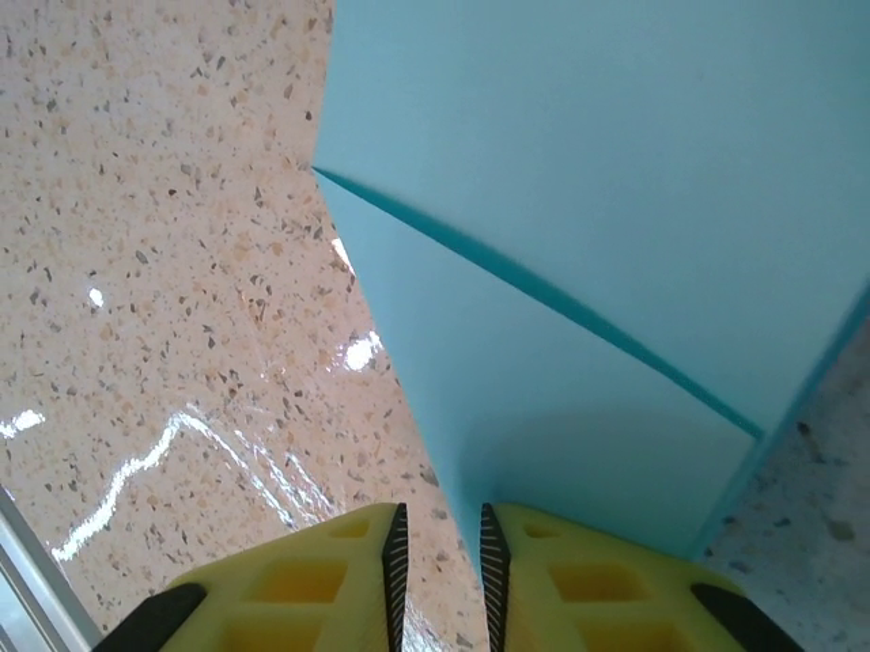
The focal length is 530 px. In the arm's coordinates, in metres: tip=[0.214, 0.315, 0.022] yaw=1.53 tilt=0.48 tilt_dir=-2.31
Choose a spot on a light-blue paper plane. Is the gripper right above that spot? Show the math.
Light-blue paper plane: pixel (600, 204)
Spot straight below the gripper: (459, 510)
Error right in the image ~ 0.025 m
Error up in the image ~ 0.055 m
Image right, in the arm's axes = (cos(yaw), sin(yaw)) = (cos(1.53), sin(1.53)) = (0.041, 0.999)
Image up, in the arm's axes = (-sin(yaw), cos(yaw)) = (-0.999, 0.041)
Move = error right * image right + error up * image up = 0.025 * (0.041, 0.999) + 0.055 * (-0.999, 0.041) = (-0.054, 0.027) m
Target = tip + move = (0.214, 0.315) + (-0.054, 0.027) = (0.160, 0.342) m
Distance to move = sqrt((-0.054)**2 + 0.027**2) = 0.060 m
Lined up (within 0.02 m)? 0.060 >= 0.02, so no
